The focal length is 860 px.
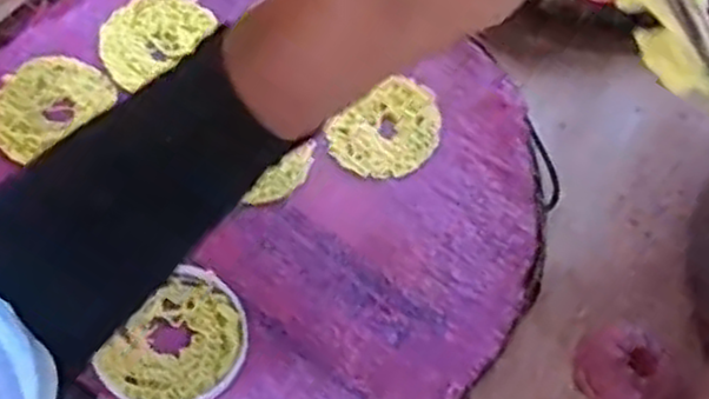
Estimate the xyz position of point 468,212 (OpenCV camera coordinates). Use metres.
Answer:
(0.072, 0.008, 0.561)

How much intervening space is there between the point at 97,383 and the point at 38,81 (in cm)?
21.0

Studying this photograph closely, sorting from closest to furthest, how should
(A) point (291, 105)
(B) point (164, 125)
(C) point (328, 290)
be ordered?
(A) point (291, 105), (B) point (164, 125), (C) point (328, 290)

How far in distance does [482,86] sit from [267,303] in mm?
216

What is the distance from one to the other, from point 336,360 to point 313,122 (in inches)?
9.60

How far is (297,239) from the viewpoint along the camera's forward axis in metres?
0.533

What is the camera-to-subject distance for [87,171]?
0.356m

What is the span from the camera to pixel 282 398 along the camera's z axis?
0.493 m

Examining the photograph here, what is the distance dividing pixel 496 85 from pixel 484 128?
0.124 ft

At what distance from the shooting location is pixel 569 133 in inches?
24.13

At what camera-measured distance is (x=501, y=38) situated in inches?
24.38

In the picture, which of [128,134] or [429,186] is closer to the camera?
[128,134]

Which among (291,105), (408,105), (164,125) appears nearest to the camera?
(291,105)

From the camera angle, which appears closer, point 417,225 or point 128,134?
point 128,134

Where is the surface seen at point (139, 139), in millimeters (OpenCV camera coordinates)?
(-91, -25, 357)

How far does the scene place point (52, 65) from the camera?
0.558 metres

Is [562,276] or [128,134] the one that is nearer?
[128,134]

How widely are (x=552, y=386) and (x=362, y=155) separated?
0.183 metres

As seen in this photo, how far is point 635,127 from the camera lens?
60.7 cm

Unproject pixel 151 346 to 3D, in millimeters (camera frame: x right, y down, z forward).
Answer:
(-118, 86, 496)

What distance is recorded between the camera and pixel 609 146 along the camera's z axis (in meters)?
0.608

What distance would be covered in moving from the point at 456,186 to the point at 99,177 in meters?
0.272

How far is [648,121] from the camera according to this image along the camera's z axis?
60.5 centimetres
